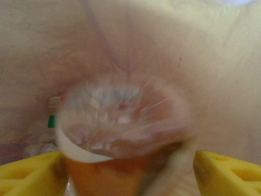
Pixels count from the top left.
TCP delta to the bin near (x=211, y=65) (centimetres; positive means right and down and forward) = 6, -3, 6
